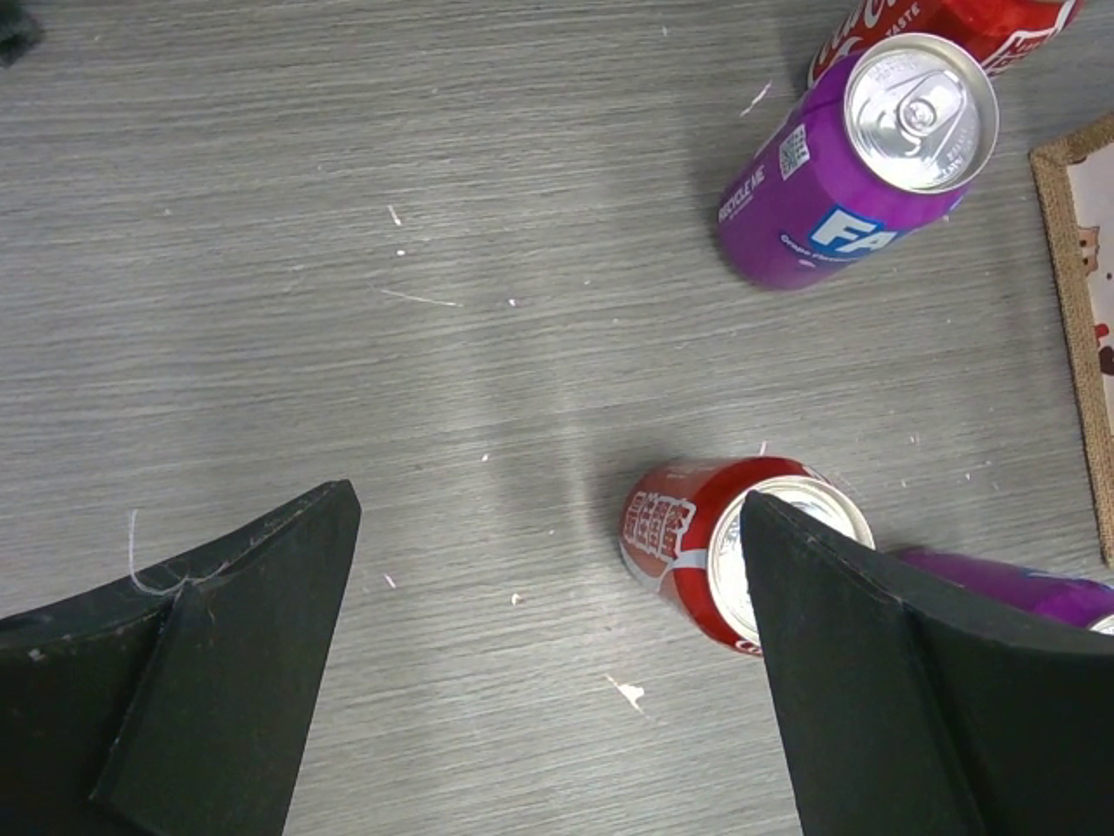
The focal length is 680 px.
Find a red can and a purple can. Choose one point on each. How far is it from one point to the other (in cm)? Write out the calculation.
Red can: pixel (679, 539), depth ≈ 21.6 cm
Purple can: pixel (879, 148), depth ≈ 21.7 cm
Gap in the image plane ≈ 14.1 cm
Depth gap = 21.7 - 21.6 = 0.1 cm
Total distance = sqrt(gap in the image plane^2 + depth gap^2) = sqrt(14.1^2 + 0.1^2) = 14.1 cm
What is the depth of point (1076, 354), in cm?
33.8
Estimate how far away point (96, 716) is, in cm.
6.5
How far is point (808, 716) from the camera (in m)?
0.11
